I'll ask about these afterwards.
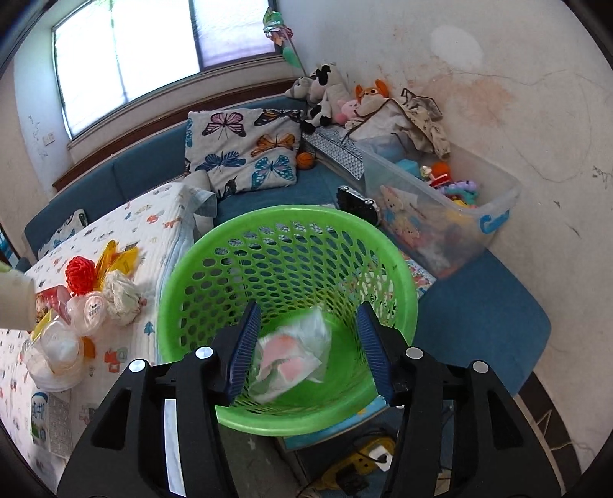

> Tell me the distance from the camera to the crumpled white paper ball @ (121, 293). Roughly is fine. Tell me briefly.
Around 192 mm.
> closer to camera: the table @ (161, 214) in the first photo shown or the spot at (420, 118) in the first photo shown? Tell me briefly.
The table @ (161, 214) in the first photo shown is closer.
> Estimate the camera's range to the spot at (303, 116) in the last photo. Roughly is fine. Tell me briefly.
The depth is 1112 mm.
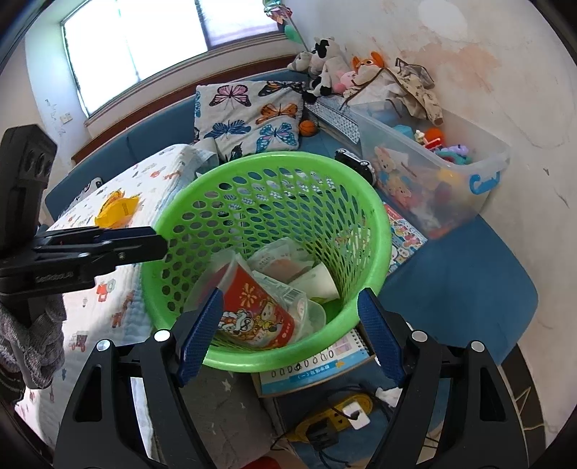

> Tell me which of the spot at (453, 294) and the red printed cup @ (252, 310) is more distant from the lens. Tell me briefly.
the spot at (453, 294)
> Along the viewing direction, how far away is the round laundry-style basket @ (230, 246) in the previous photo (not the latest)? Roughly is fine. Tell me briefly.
Around 306 mm.
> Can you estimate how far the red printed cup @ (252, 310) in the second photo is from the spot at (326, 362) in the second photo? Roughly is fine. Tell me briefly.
Estimated: 197 mm.
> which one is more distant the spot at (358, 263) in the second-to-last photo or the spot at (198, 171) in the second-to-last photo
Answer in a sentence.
The spot at (198, 171) in the second-to-last photo is the farther one.
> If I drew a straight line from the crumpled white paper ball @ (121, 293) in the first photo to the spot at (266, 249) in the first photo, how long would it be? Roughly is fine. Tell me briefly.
Somewhere around 208 mm.
